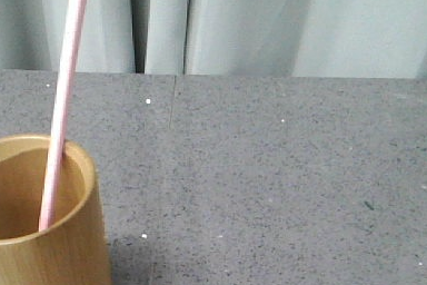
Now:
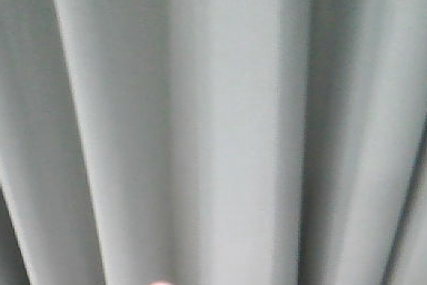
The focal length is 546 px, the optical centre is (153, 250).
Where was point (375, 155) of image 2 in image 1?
out of view
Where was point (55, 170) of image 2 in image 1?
out of view
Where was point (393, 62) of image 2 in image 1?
out of view
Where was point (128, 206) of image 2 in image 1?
out of view
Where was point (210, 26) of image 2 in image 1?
out of view
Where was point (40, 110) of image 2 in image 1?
out of view
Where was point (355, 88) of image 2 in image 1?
out of view
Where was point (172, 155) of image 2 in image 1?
out of view
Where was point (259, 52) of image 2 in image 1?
out of view
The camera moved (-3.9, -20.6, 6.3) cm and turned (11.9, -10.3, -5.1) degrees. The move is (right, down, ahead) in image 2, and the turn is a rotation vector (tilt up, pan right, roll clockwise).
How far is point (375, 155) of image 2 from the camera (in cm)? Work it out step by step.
Match in image 1: out of view, so can't triangulate
Estimated depth ≈ 37.7 cm
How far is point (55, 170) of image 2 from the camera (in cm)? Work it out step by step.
Match in image 1: out of view, so can't triangulate
Estimated depth ≈ 50.0 cm
